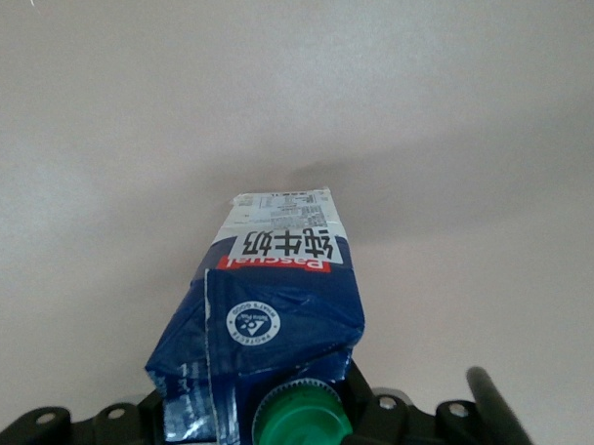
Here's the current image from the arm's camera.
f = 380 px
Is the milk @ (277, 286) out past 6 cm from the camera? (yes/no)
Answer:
Yes
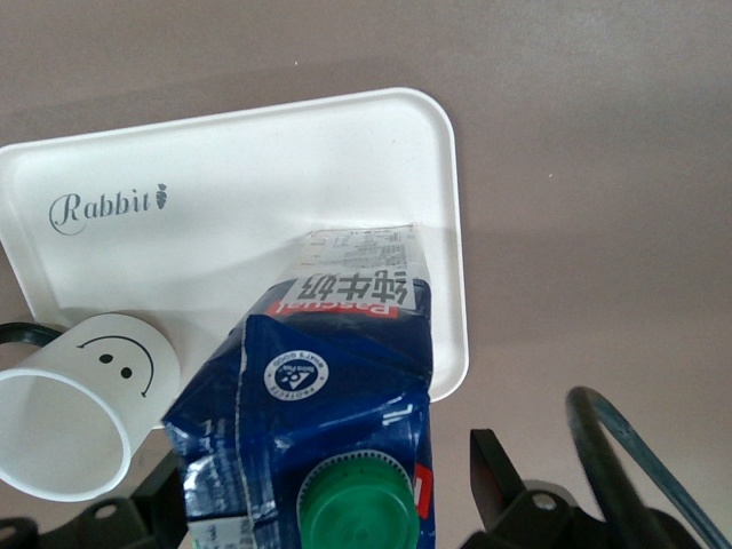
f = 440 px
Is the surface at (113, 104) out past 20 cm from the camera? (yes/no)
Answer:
Yes
